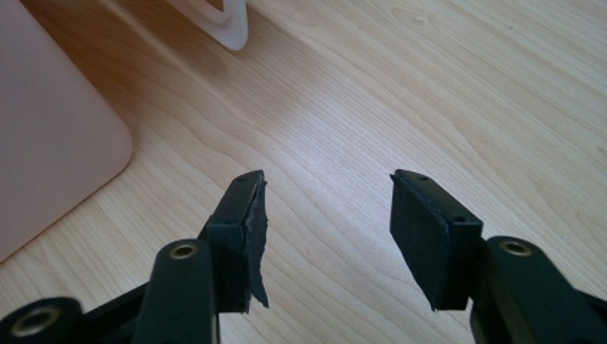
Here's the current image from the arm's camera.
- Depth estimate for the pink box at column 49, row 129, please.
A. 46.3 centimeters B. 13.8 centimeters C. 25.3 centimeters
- B.
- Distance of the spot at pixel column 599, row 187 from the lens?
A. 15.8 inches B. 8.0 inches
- B.
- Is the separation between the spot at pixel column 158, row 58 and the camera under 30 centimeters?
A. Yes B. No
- A.
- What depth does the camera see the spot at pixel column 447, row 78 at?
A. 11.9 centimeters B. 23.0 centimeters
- B.
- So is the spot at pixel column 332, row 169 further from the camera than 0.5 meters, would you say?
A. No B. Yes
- A.
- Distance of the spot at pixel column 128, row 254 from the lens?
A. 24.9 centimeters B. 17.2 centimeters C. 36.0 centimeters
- B.
